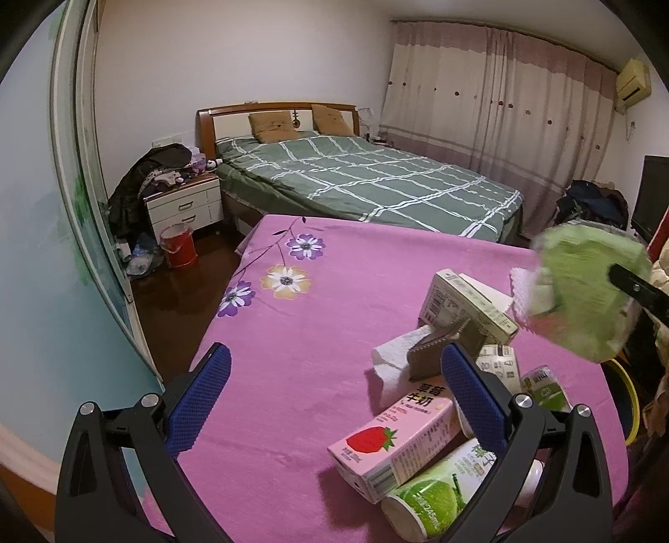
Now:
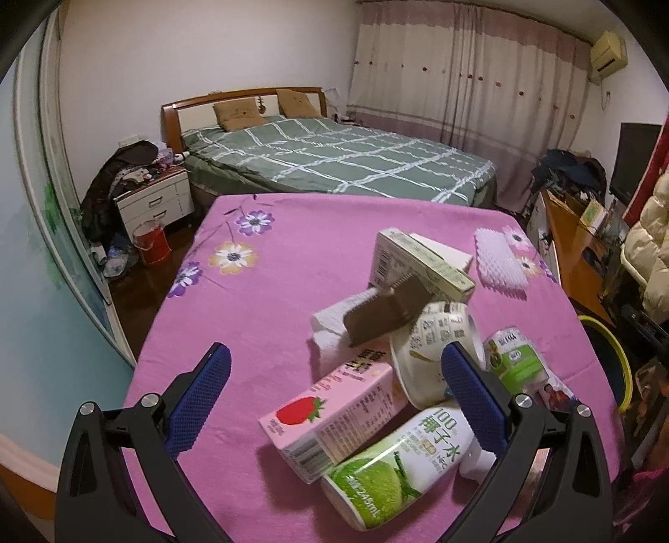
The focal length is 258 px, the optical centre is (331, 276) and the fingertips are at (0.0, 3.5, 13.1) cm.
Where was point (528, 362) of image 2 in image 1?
[556, 398]
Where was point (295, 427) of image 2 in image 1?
[371, 455]
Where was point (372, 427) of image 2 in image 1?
[432, 453]
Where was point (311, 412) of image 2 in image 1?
[385, 441]
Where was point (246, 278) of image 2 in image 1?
[301, 304]
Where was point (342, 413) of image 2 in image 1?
[412, 442]
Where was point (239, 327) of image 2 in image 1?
[297, 353]
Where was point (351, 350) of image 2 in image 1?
[411, 384]
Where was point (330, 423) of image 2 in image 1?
[403, 451]
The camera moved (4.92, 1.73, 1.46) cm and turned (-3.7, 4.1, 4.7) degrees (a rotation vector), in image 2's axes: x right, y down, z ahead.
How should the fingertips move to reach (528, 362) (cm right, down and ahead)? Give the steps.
Same point in image 1: (556, 398)
Lens distortion: too large to triangulate
Depth ≈ 17.4 cm
Right of the camera ≈ 18.0 cm
Down from the camera ≈ 7.9 cm
Offset = (right, down, depth) - fingertips = (18.0, 7.9, 17.4) - (0.0, 3.5, 13.1) = (18.0, 4.4, 4.3) cm
If I closed now, would that point be between the fingertips? no
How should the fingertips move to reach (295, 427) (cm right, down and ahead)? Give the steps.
Same point in image 1: (371, 455)
Lens distortion: too large to triangulate
Depth ≈ 14.0 cm
Right of the camera ≈ -2.2 cm
Down from the camera ≈ 9.5 cm
Offset = (right, down, depth) - fingertips = (-2.2, 9.5, 14.0) - (0.0, 3.5, 13.1) = (-2.2, 6.0, 0.9) cm
If I closed now, would that point be between the fingertips? no
